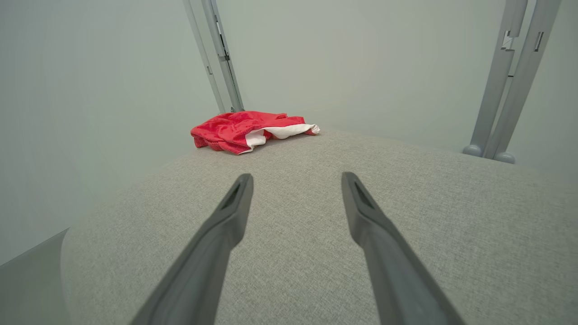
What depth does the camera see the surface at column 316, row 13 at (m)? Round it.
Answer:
Roughly 0.68 meters from the viewpoint.
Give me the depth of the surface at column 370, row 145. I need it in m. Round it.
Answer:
Around 0.39 meters.
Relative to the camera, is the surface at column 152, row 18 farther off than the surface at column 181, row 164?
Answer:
yes
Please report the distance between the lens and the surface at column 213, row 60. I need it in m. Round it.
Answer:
Roughly 1.00 meters from the viewpoint.
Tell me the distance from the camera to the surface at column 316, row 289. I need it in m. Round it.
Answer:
Approximately 0.19 meters.
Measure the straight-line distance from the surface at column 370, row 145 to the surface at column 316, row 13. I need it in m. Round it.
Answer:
Looks like 0.52 meters.
